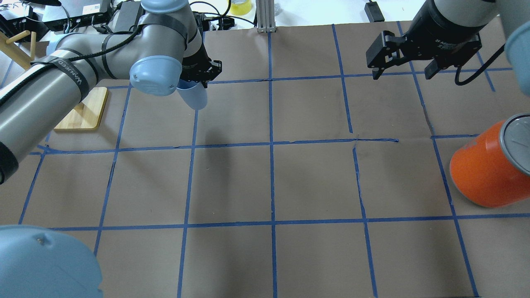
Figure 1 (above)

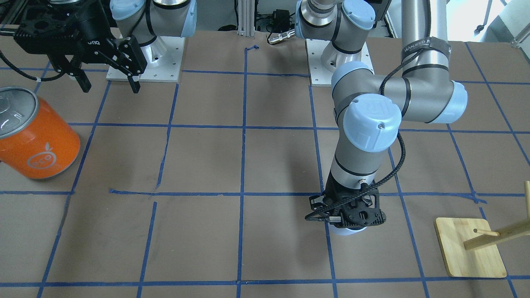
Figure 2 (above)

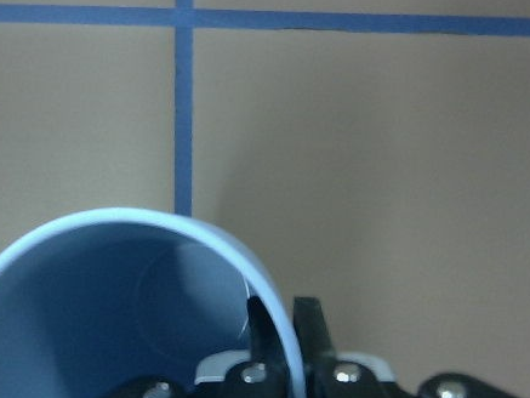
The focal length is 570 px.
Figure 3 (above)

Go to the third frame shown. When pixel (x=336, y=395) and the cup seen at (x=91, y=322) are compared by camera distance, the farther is the cup seen at (x=91, y=322).
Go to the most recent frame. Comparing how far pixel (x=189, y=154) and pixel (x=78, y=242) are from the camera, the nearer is pixel (x=78, y=242).
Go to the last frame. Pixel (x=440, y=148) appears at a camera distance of 30.9 centimeters.
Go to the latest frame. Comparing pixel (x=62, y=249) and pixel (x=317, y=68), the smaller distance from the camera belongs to pixel (x=62, y=249).
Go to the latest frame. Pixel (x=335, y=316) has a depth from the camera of 31.7 centimeters.
